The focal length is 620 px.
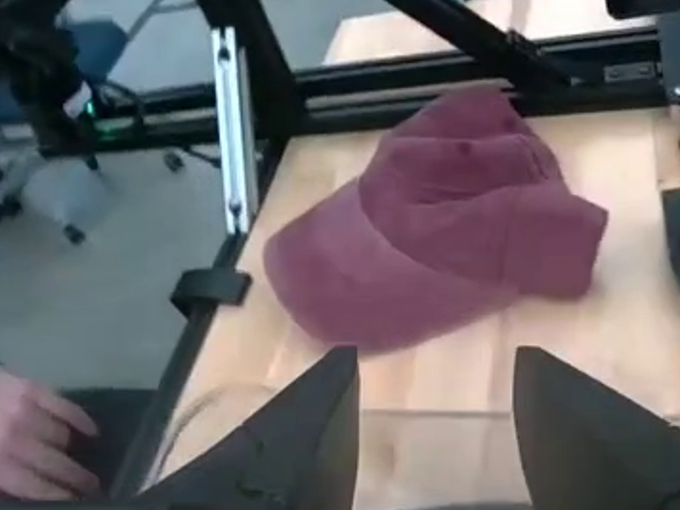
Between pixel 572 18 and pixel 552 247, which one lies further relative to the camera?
pixel 572 18

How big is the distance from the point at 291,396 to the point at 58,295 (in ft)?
6.735

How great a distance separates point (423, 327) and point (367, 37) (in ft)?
1.141

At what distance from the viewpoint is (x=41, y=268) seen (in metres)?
2.068

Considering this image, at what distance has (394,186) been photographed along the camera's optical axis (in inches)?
15.07

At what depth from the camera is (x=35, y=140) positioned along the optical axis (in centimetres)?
64.1

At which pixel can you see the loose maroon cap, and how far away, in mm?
(436, 245), 362 mm

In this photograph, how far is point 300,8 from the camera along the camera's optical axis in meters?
2.640

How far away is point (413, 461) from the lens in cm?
32.7

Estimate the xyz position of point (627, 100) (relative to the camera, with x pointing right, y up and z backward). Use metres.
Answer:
(0.208, 0.112, -0.435)

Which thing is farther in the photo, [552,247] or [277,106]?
[277,106]

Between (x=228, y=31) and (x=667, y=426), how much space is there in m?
0.467

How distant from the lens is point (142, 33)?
2856 mm

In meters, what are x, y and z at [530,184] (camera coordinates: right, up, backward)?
(0.120, 0.044, -0.382)

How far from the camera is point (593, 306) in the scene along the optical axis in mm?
348

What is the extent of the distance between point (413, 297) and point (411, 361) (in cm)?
3.9

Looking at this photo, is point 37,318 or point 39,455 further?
point 37,318

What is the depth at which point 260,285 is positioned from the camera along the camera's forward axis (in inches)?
17.66
